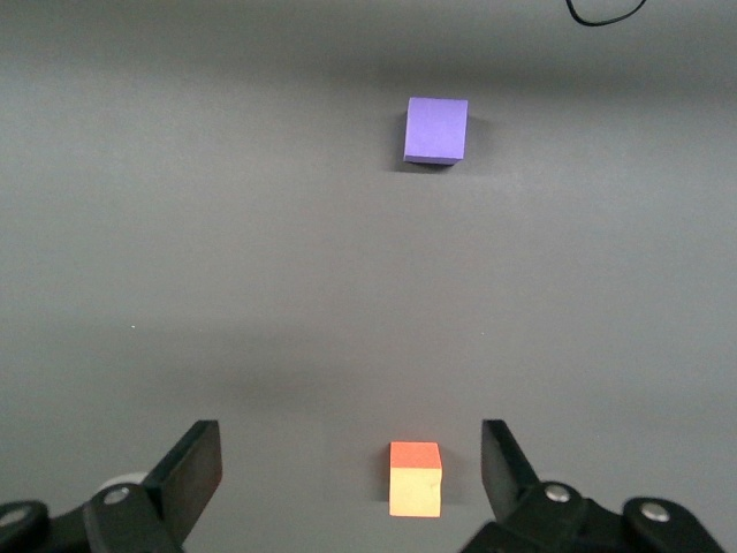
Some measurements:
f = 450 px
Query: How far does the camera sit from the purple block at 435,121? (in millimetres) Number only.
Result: 466
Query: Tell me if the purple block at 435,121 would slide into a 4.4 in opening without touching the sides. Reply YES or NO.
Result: YES
